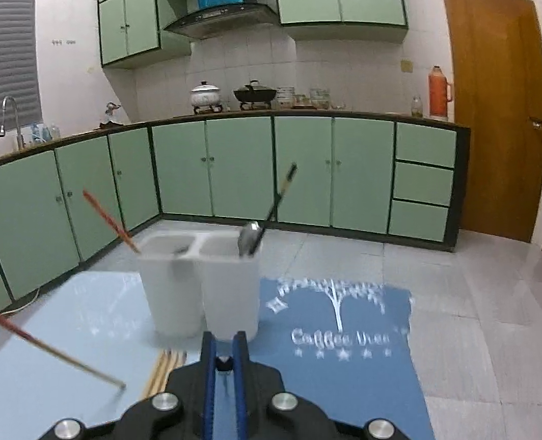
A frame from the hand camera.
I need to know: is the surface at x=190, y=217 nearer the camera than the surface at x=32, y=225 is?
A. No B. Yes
A
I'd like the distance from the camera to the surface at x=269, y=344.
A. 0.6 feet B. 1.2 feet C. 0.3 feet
B
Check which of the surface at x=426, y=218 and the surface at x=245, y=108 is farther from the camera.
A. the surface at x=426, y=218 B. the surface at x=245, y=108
B
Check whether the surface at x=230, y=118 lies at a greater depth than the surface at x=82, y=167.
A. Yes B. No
A
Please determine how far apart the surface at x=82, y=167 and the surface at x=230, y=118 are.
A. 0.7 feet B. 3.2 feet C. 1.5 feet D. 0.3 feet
B
